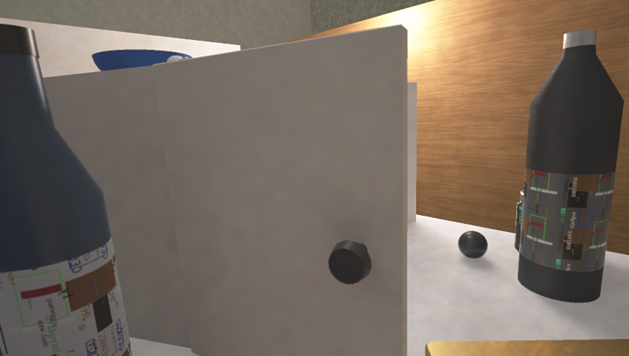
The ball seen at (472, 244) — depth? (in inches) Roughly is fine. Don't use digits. twenty inches
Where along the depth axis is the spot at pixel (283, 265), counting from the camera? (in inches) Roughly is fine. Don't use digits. eleven inches
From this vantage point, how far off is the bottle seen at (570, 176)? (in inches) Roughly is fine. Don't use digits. fifteen inches
